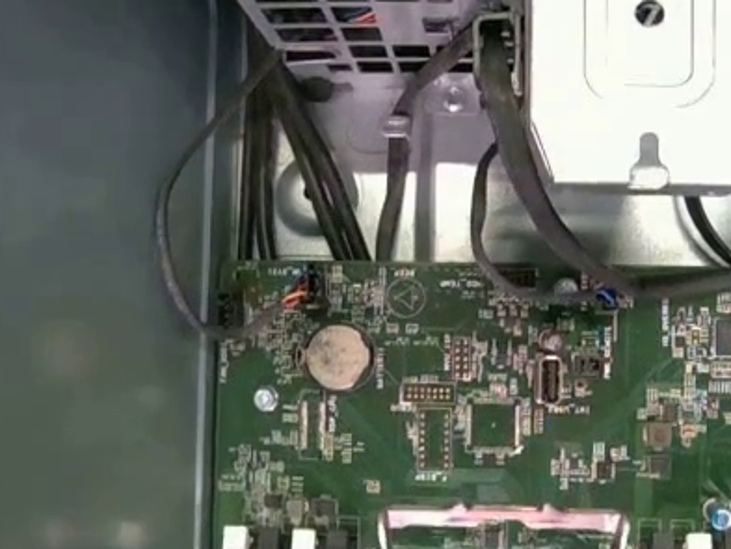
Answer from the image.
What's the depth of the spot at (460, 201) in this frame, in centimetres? 24.7 cm
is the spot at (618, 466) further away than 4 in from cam Yes
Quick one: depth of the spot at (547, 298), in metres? 0.226 m
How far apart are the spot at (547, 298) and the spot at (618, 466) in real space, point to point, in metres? 0.057 m
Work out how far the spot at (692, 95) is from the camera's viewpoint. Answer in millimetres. 145 mm
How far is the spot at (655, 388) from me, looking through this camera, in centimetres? 21.9 cm
